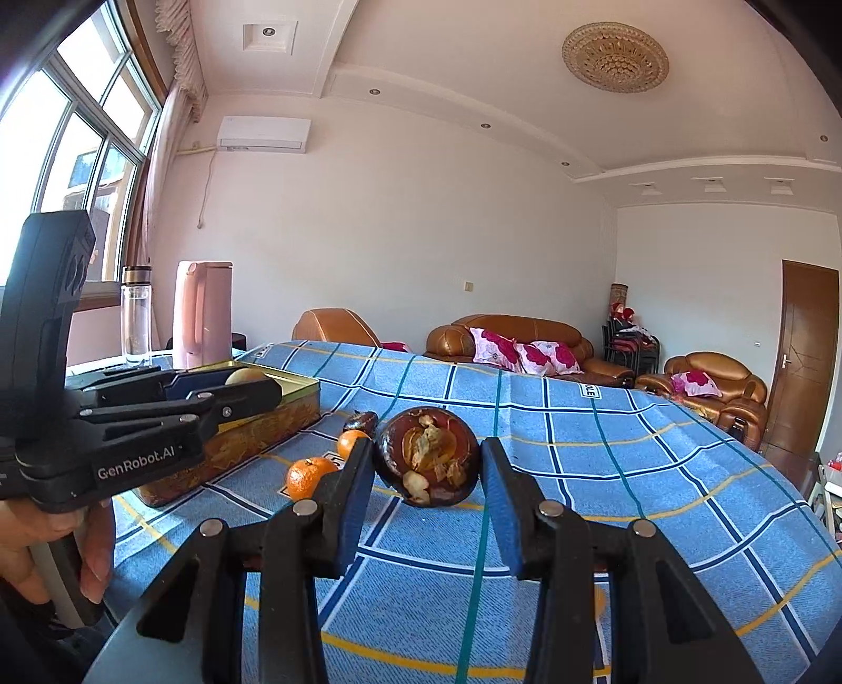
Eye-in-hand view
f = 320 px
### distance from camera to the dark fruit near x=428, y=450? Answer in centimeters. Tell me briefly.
The dark fruit near x=428, y=450 sits 10.7 centimeters from the camera.

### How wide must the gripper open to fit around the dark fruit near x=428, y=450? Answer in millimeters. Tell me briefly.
A gripper closing on the dark fruit near x=428, y=450 needs an opening of about 37 millimeters.

